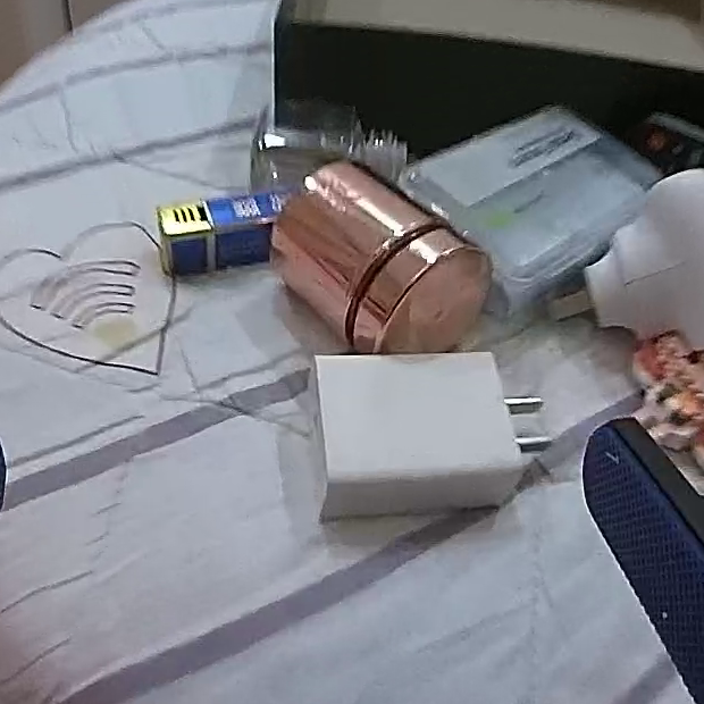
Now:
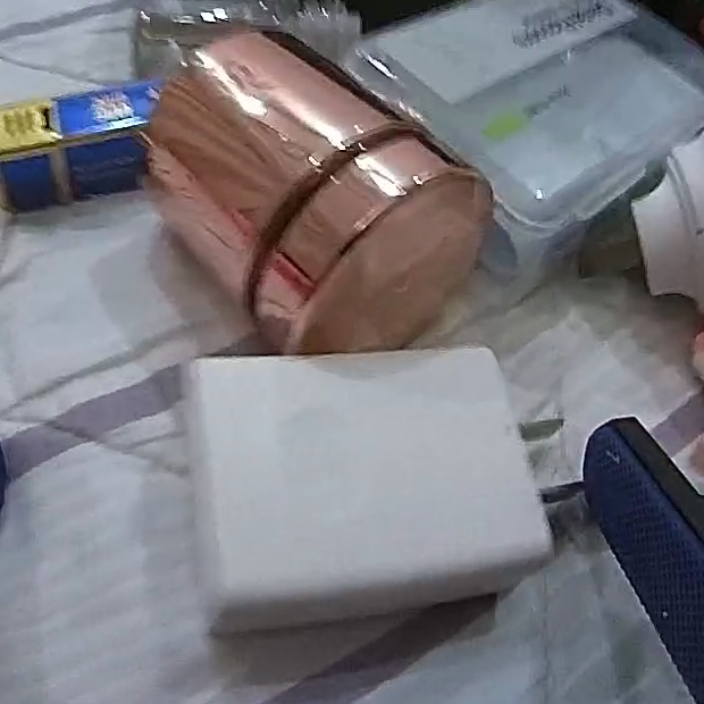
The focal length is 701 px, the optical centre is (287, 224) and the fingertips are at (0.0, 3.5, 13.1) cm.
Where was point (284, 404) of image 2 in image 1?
[367, 381]
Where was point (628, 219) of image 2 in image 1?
[582, 278]
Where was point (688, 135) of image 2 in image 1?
[627, 221]
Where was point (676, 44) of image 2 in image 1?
[626, 157]
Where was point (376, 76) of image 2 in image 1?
[418, 189]
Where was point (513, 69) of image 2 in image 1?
[507, 183]
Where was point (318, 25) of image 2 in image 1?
[377, 152]
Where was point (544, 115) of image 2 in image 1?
[527, 212]
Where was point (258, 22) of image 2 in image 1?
[340, 151]
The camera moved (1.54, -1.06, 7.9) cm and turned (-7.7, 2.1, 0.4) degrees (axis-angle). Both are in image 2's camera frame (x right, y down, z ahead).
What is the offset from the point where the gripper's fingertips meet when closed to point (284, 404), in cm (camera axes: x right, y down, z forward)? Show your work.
Match in image 1: (367, 381)
Lens distortion: small
Without the rotation = (367, 381) rotated by (7.7, -2.1, -0.4) degrees = (340, 284)
Parallax in y = 284 - 404 = -120 px
Pixels from centre = 284 - 224 = 60 px
Depth = (focal length · move down - pixels from centre · move ahead) / parallax = (701 · (-1.06) - 60 · 7.9) / (-120) = (-743.06 - 474) / (-120) = -1217.06 / (-120) = 10.1 cm
Right of the camera = (x - centre x) · depth / focal length = (284 - 287) · 10.1 / 701 = 0.0 cm
Down from the camera = (y - centre y) · depth / focal length = (404 - 224) · 10.1 / 701 = 2.6 cm
Offset = (right, down, depth) - fingertips = (0.0, 2.6, 10.1) - (0.0, 3.5, 13.1) = (0.0, -0.9, -3.0) cm
Is that point where the fingertips would close? maybe
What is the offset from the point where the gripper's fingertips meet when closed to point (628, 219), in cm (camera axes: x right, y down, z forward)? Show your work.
Match in image 1: (582, 278)
Lens distortion: large, but it mostly cancels out here
Without the rotation = (582, 278) rotated by (7.7, -2.1, -0.4) degrees = (552, 182)
Parallax in x = 552 - 628 = -76 px
Pixels from centre = 552 - 287 = 265 px
Depth = (focal length · move right - pixels from centre · move ahead) / parallax = (701 · 1.54 - 265 · 7.9) / (-76) = (1079.54 - 2093.5) / (-76) = -1013.96 / (-76) = 13.3 cm
Right of the camera ≈ 7.1 cm
Down from the camera ≈ -0.1 cm
Offset = (right, down, depth) - fingertips = (7.1, -0.1, 13.3) - (0.0, 3.5, 13.1) = (7.1, -3.6, 0.2) cm
Is that point where the fingertips would close? no
